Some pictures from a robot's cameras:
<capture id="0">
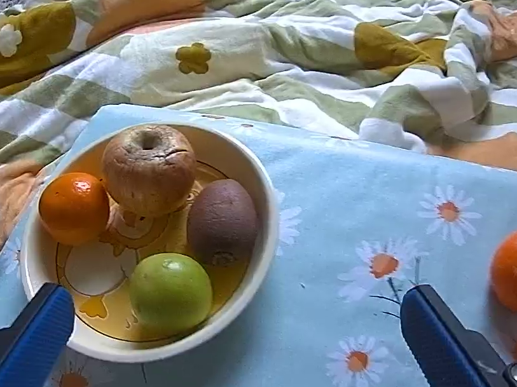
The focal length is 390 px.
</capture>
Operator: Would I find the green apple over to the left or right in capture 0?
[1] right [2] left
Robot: [2]
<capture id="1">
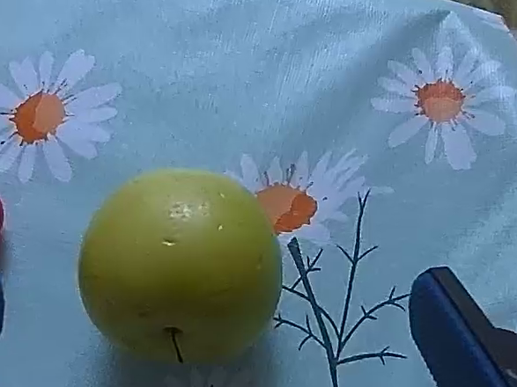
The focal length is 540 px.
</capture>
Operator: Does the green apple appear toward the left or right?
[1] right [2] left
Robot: [2]
